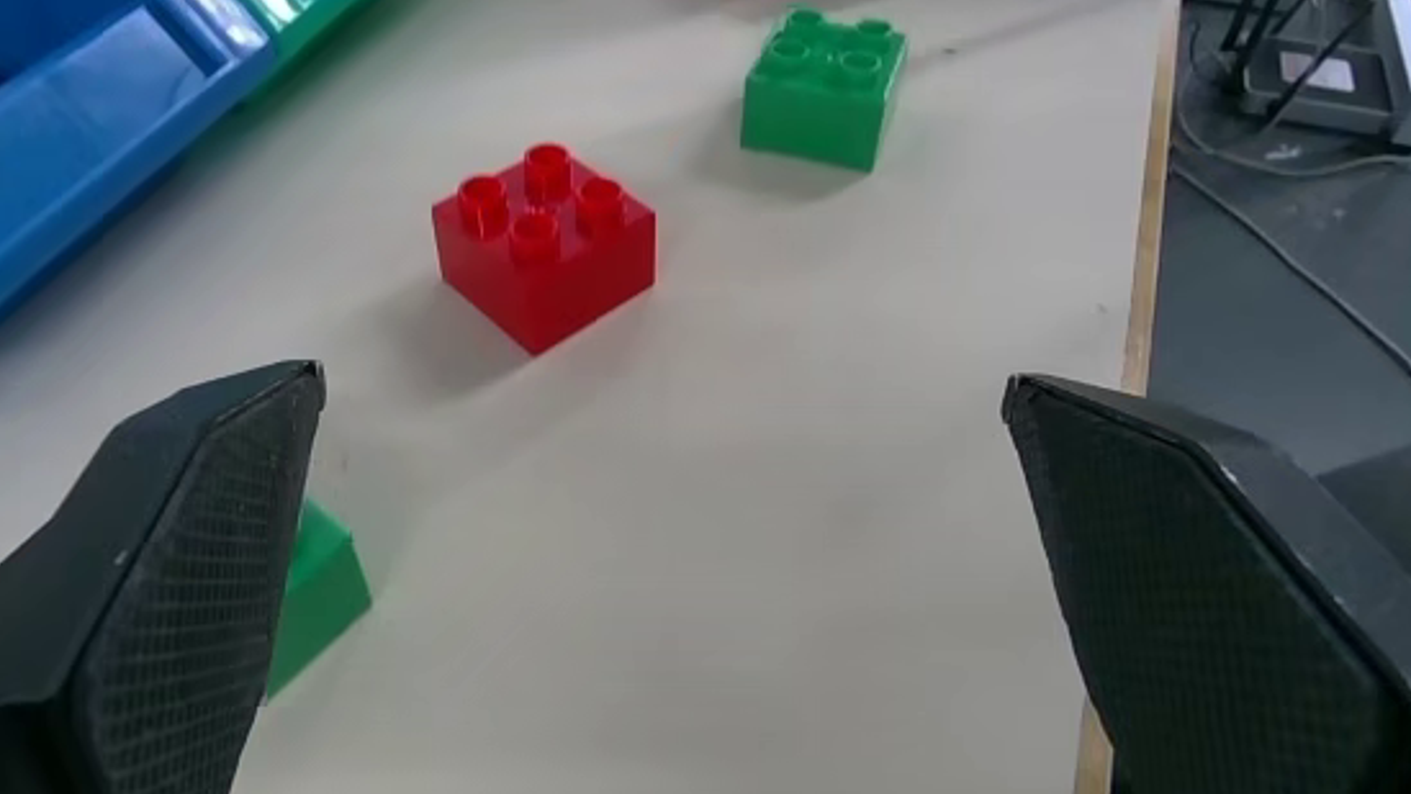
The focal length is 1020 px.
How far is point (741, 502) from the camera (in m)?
0.165
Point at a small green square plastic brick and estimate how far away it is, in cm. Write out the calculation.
Pixel: (821, 80)
Opposite edges: (751, 73), (890, 99)
Span in the image = √((890 - 751)² + (99 - 73)²) = 141 px
True span ≈ 3.2 cm
Depth = focal length × true span / span in the image = 1020 × 3.2 / 141 = 23.1 cm
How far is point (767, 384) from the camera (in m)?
0.185
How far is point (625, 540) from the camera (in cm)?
16.1
